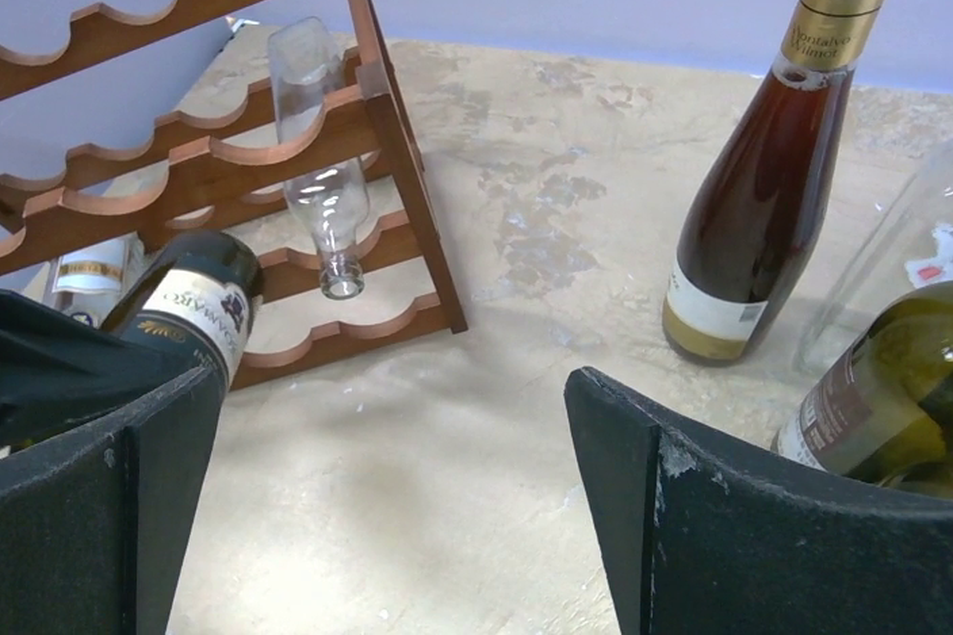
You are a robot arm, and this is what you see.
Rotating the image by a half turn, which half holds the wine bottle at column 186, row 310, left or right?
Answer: Right
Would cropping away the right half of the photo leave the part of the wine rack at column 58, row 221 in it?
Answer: Yes
